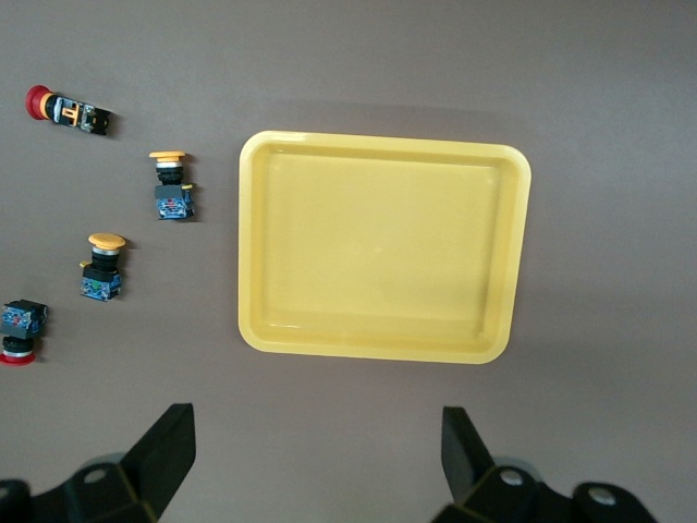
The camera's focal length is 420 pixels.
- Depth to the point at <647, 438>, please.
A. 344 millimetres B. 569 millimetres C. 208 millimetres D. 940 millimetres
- B
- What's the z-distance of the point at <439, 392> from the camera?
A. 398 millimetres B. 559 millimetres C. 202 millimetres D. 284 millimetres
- B
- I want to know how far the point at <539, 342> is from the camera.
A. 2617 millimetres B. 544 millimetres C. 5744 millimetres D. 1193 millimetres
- B
